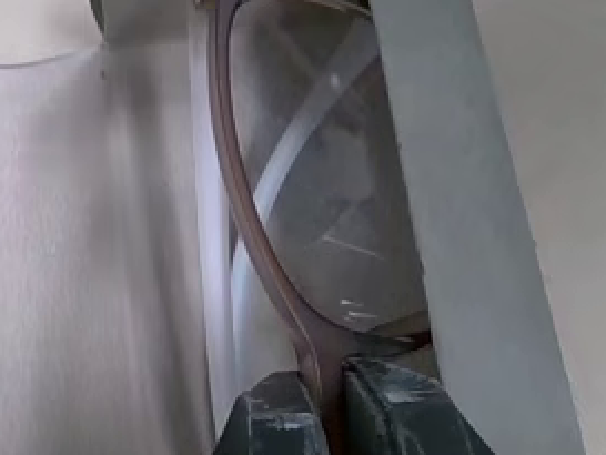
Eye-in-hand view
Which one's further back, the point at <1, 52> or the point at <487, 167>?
point at <1, 52>
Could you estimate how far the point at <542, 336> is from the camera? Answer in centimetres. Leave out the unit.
10.9
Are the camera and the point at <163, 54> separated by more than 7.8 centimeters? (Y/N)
Y
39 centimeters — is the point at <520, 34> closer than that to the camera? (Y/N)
Y
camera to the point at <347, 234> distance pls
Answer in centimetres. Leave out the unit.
12.5
